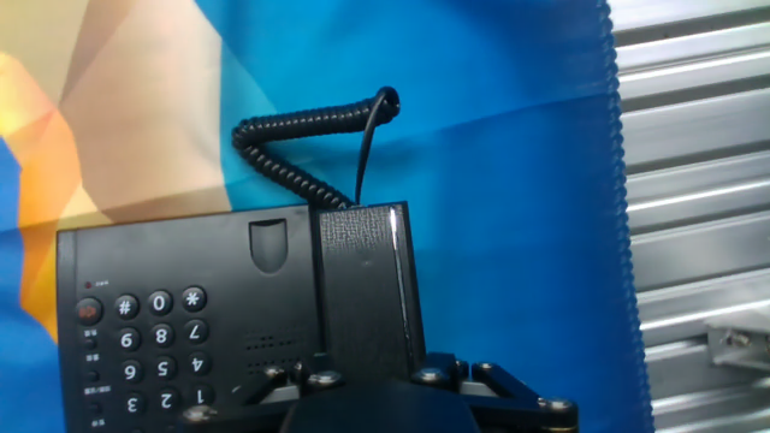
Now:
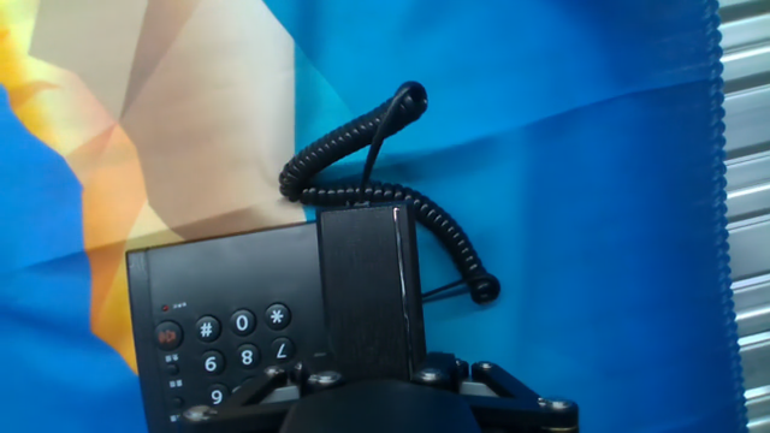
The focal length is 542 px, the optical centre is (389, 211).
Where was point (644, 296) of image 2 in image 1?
[551, 298]
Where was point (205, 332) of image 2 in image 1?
[123, 310]
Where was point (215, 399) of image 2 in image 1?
[128, 375]
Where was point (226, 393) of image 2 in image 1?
[140, 370]
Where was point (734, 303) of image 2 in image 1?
[639, 311]
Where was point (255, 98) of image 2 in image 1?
[186, 91]
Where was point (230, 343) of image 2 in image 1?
[146, 321]
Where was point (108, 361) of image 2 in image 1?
[33, 334]
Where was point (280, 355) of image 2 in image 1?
[193, 335]
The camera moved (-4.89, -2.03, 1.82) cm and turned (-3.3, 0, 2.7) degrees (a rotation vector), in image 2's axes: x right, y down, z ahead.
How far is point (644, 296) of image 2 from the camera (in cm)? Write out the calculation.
Match in image 1: (551, 298)
Lens distortion: small
With the camera's turn undone = (551, 298) rotated by (3.3, 0, -2.7) degrees = (553, 259)
Parallax in x = 553 − 644 = -91 px
Pixels from centre = 553 − 389 = 164 px
Depth = (focal length × move right − pixels from centre × move ahead) ÷ parallax = (542 × (-4.89) − 164 × 1.82) ÷ (-91) = (-2650.38 − 298.48) ÷ (-91) = -2948.86 ÷ (-91) = 32.4 cm
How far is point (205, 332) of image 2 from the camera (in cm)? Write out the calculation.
Match in image 1: (123, 310)
Lens distortion: small
With the camera's turn undone = (123, 310) rotated by (3.3, 0, -2.7) degrees = (130, 290)
Parallax in x = 130 − 205 = -75 px
Pixels from centre = 130 − 389 = -259 px
Depth = (focal length × move right − pixels from centre × move ahead) ÷ parallax = (542 × (-4.89) − (-259) × 1.82) ÷ (-75) = (-2650.38 − (-471.38)) ÷ (-75) = -2179 ÷ (-75) = 29.1 cm
